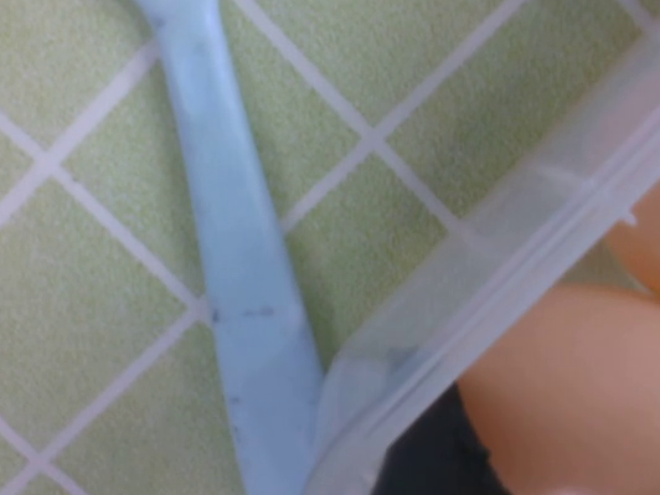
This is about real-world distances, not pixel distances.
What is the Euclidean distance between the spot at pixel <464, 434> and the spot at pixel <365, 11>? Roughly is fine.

Around 3 in.

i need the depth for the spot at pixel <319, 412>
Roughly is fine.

That's 6 in.

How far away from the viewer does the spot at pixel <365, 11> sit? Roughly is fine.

5 in, roughly.

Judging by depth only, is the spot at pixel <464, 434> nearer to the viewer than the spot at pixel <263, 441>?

yes

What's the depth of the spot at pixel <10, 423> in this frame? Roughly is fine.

6 in.

